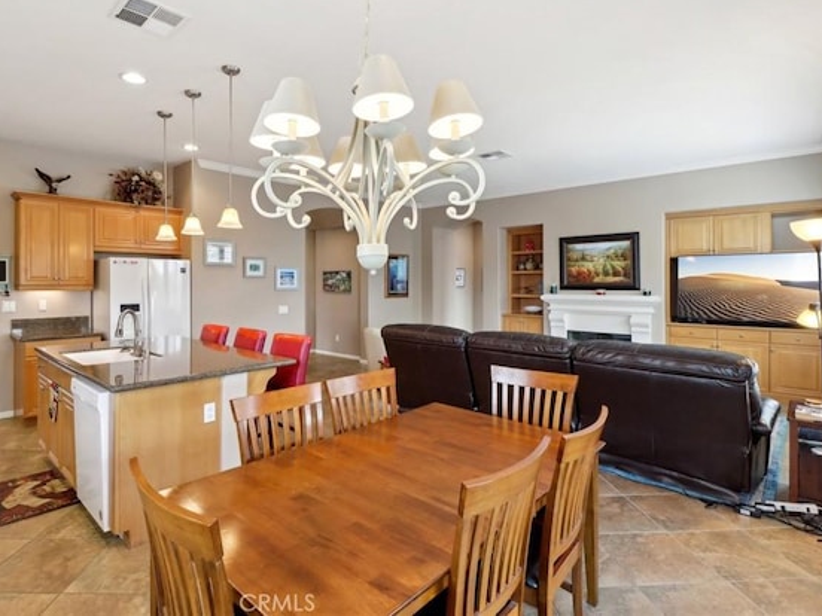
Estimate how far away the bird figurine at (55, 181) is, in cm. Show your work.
Endpoints: (33, 168), (71, 176)
Actual size ≈ 41.4 cm
Size in pixels = √((71 - 33)² + (176 - 168)²) = 39 px
Focal length ≈ 460 px
Distance = focal length · actual size / size in pixels = 460 · 41.4 / 39 = 488.3 cm
